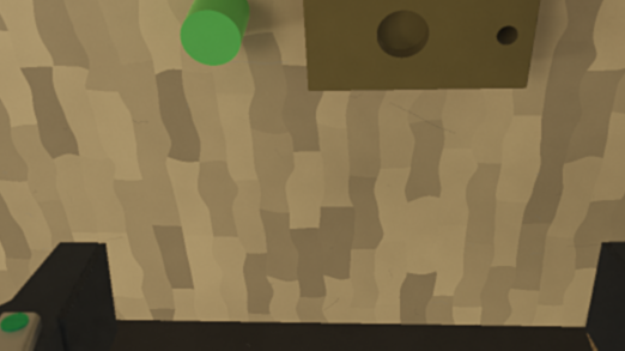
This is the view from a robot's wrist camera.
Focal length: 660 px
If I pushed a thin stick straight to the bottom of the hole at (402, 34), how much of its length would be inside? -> 0.006 m
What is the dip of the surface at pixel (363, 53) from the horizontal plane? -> 0 deg
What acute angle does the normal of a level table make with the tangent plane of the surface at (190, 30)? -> 90 deg
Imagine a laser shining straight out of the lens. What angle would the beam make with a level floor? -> 52 deg
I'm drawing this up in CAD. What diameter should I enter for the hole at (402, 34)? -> 0.016 m
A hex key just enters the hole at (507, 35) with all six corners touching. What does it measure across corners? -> 0.006 m
